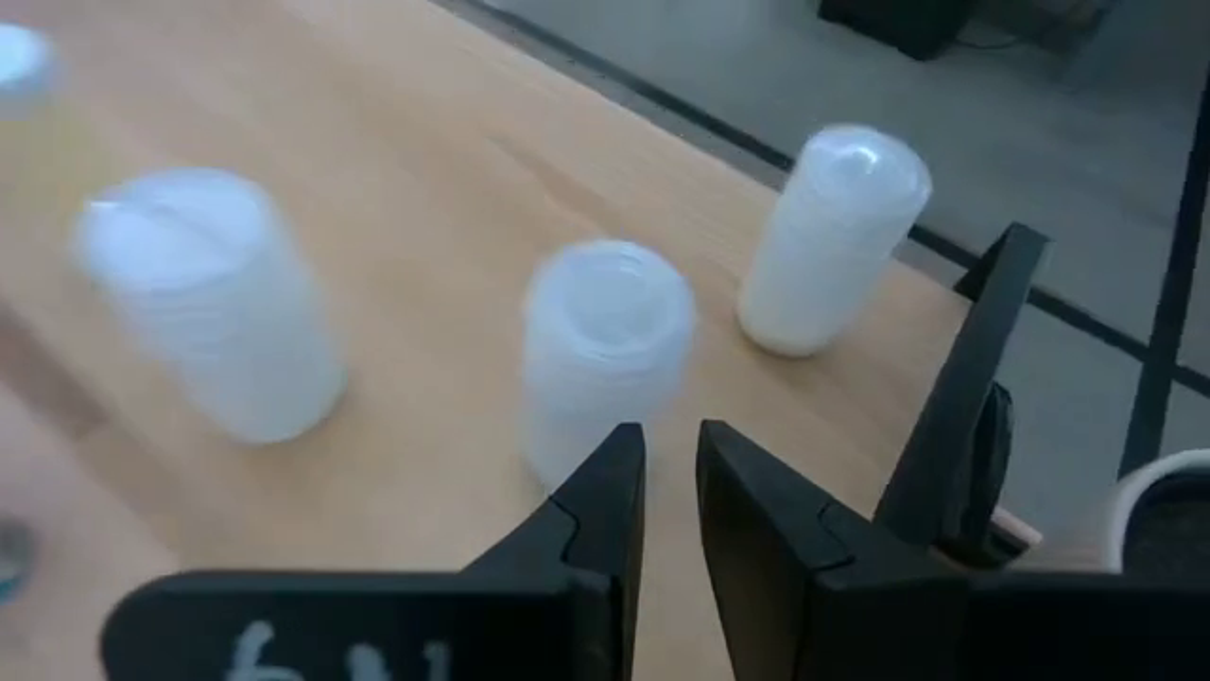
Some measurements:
Please work out how wide the white bottle near x=859, y=186 is.
A. 2.3in
B. 1.3in
=> B
How big is the white bottle near x=859, y=186 along its longest side?
A. 5.1in
B. 2.6in
=> B
How far away from the viewer does the white bottle near x=859, y=186 sit?
A. 3.0in
B. 5.7in
=> B
